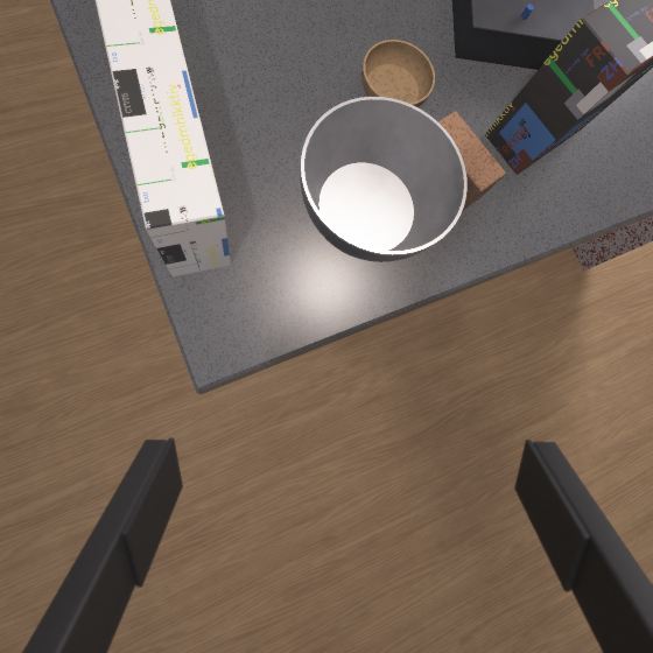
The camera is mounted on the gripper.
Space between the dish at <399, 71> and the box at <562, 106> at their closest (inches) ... 1.9
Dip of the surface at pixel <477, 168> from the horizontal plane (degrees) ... 0
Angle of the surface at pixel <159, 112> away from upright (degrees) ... 90
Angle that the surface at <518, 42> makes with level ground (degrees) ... 90
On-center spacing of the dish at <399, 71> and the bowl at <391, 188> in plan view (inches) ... 3.9
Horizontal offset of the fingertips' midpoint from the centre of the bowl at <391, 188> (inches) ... 5.9
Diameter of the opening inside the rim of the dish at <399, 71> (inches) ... 1.9
